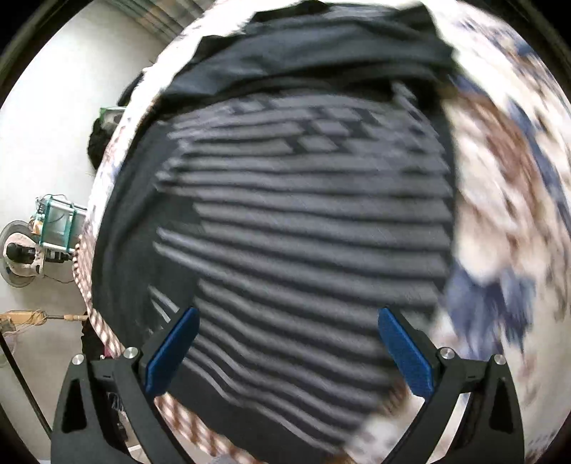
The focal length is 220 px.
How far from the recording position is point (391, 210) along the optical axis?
136 millimetres

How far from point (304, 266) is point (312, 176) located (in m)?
0.070

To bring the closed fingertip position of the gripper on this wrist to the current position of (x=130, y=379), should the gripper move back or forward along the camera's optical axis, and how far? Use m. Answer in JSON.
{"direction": "back", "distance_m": 0.084}

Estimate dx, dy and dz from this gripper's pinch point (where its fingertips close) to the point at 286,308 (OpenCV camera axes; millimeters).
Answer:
(-1, 12, 20)

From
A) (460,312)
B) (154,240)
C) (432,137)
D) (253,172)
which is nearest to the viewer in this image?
(460,312)

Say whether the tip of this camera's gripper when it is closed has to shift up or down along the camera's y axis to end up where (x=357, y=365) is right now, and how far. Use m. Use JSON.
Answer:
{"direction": "down", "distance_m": 0.047}

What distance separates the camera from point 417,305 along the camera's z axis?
0.387 ft

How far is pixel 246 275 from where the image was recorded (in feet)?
0.554

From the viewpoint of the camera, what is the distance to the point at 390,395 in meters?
0.111

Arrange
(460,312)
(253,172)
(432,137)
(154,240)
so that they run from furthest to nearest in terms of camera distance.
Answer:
(154,240) → (253,172) → (432,137) → (460,312)

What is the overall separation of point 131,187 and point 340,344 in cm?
34.8

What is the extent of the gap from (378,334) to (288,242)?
9.2 cm

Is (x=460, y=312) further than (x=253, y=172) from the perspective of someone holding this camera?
No

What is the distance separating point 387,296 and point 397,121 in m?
0.141

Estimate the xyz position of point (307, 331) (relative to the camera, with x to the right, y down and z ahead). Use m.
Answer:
(0.013, 0.061, 0.142)

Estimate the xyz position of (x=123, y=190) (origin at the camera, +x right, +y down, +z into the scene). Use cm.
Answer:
(-27.5, -8.8, 28.1)

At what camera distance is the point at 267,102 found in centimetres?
20.2

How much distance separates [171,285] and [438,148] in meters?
0.279

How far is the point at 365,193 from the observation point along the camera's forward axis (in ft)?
0.478

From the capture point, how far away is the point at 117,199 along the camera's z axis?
11.15 inches

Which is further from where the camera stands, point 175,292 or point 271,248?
point 175,292

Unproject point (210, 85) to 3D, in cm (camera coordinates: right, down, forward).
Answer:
(-11.3, -22.7, 24.0)

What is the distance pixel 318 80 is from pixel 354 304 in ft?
0.709

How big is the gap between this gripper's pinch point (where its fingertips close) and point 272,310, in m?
0.031

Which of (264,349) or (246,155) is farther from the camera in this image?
(246,155)

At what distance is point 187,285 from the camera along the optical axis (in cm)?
19.4

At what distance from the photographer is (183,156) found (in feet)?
0.747
